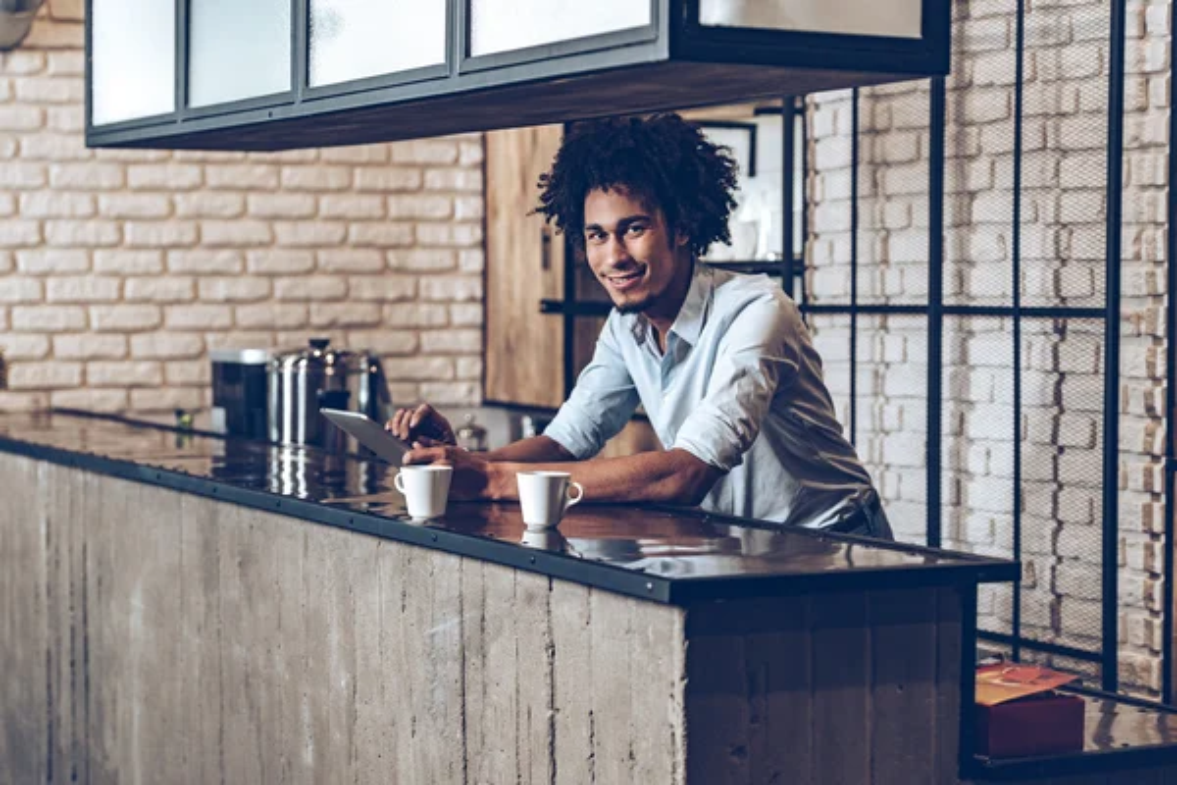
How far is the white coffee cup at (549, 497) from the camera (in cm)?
276.2
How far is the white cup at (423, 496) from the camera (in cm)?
291.6
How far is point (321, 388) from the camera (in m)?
4.852
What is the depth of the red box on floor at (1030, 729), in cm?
257.4
